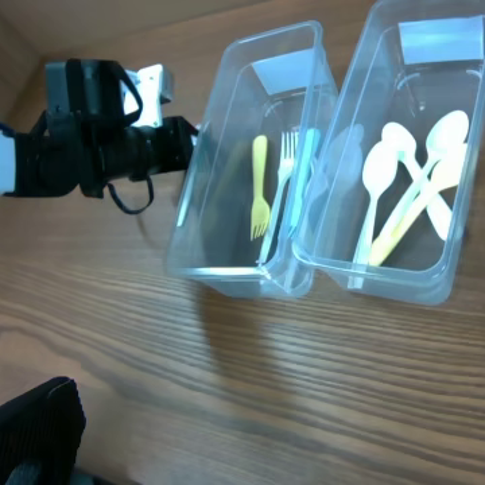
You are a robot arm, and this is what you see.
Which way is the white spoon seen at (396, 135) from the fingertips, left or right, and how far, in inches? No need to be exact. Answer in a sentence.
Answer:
I need to move sideways to line up with the white spoon seen at (396, 135), and the move is 4 in right.
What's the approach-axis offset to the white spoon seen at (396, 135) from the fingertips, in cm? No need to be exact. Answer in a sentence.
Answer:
The approach-axis offset between the TCP and the white spoon seen at (396, 135) is 42 cm.
